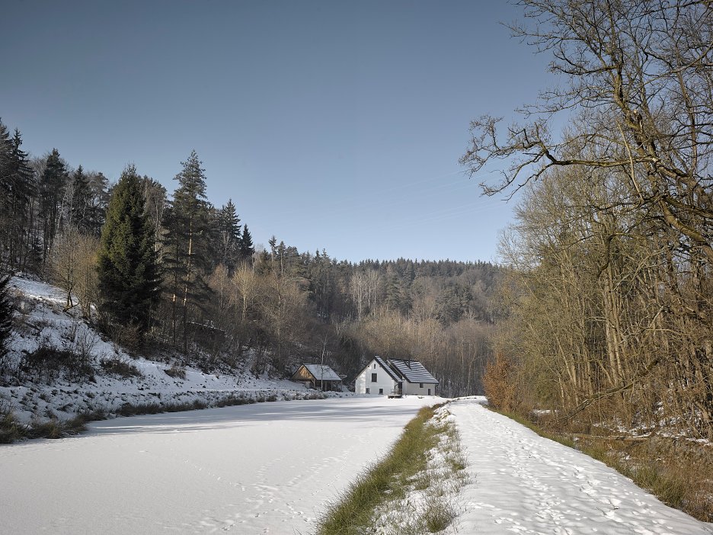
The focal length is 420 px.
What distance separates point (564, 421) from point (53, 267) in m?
34.0

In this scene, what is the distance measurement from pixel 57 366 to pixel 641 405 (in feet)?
69.5

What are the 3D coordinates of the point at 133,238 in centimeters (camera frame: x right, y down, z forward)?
(-1509, -193, 2855)

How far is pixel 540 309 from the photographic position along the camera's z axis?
17594mm

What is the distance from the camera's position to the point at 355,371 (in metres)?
67.4

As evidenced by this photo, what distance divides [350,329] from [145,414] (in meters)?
55.5

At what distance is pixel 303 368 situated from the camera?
5500 centimetres

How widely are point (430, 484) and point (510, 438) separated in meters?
5.15

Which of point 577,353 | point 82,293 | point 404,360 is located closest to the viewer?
point 577,353

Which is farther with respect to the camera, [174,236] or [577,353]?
[174,236]

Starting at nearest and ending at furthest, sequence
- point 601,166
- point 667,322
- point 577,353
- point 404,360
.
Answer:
point 601,166 → point 667,322 → point 577,353 → point 404,360

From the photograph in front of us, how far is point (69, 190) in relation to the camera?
46250 mm

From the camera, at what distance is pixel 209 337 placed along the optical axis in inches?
1786

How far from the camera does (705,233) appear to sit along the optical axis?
4.59 metres

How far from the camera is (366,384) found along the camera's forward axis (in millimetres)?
61844

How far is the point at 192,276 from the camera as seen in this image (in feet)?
121

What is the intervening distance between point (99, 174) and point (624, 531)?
66237mm

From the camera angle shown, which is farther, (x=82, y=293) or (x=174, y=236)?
(x=174, y=236)

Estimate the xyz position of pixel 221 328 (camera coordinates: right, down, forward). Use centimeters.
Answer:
(-1458, 653, 4544)

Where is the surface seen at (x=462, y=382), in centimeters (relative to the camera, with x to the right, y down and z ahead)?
(1928, 2109, 7700)

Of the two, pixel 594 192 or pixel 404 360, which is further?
pixel 404 360

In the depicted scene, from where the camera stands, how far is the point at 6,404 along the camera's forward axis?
12.9 meters

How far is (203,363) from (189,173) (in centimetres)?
1696
